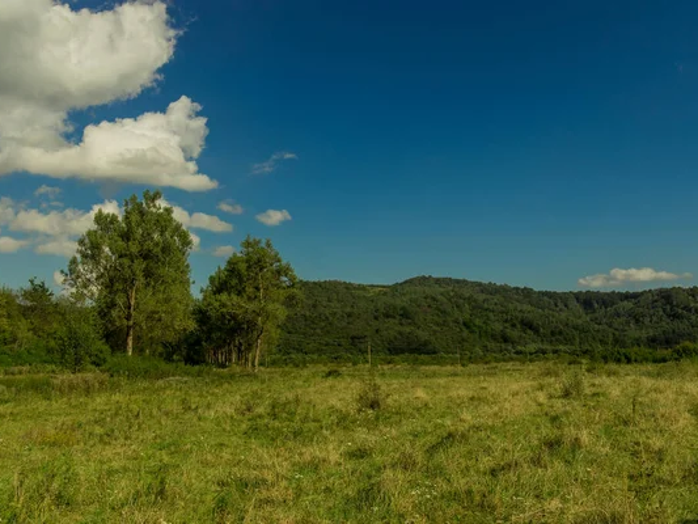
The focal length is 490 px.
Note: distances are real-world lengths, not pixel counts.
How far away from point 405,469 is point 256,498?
119 inches

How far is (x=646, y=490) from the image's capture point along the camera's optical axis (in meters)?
7.52

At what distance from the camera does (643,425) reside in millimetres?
12102

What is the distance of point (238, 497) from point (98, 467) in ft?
12.7

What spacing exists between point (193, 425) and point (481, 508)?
1079 centimetres

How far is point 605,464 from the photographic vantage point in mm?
9012

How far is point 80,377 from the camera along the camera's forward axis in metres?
27.5

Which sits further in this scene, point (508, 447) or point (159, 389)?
point (159, 389)

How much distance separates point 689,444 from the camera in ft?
33.9

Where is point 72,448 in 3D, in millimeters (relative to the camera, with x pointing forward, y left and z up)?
(11936, 6680, -4520)

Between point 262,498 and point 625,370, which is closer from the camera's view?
point 262,498

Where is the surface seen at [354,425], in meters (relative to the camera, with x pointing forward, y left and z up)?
(14.69, -0.16, -4.94)

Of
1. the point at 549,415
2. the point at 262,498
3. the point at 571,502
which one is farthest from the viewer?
the point at 549,415

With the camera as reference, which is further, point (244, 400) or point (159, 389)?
point (159, 389)

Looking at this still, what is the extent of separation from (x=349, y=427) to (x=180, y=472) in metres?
5.90

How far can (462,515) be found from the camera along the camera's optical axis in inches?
275

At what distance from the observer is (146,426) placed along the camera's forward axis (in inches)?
596

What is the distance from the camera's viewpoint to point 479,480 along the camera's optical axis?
27.4 ft

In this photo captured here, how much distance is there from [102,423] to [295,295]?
115 feet

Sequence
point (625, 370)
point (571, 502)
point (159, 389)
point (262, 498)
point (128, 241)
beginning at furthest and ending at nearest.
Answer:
1. point (128, 241)
2. point (625, 370)
3. point (159, 389)
4. point (262, 498)
5. point (571, 502)

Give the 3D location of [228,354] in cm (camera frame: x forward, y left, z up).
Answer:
(7209, 1774, -1364)

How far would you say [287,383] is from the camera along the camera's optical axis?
31.7m

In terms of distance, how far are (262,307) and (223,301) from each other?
4238 millimetres
